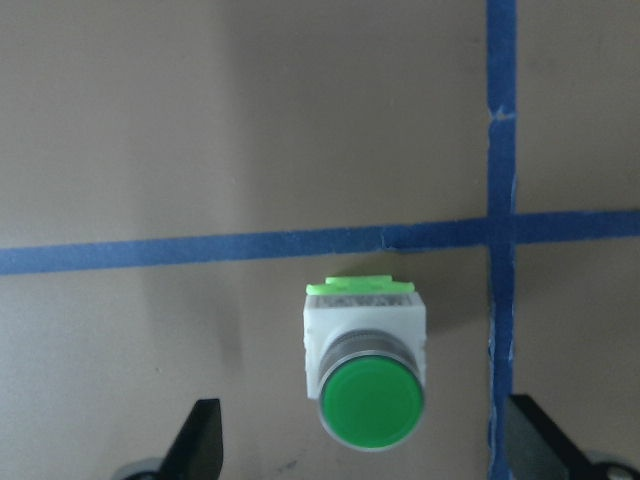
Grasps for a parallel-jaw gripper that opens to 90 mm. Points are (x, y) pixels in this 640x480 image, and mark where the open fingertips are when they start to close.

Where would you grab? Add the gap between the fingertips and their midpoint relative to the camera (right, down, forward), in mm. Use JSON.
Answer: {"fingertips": [[267, 391], [465, 297]], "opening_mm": 67, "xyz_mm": [12, 33, 141]}

